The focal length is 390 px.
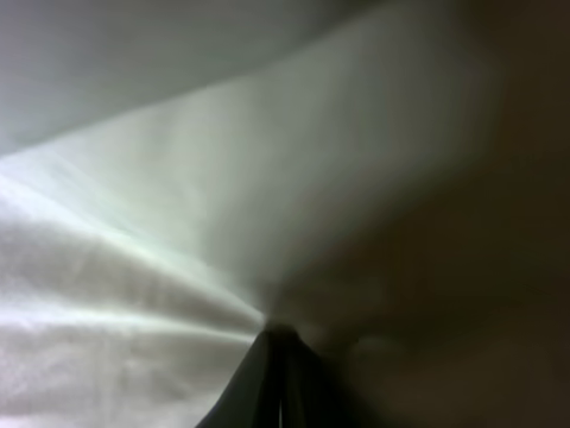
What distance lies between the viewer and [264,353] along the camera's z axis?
0.078 m

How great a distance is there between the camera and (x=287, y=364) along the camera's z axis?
75 millimetres

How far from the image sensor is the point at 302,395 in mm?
62

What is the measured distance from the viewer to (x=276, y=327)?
104mm

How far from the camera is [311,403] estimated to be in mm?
60

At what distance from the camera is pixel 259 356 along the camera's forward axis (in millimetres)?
77

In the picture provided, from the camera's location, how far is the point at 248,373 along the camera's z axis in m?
0.070
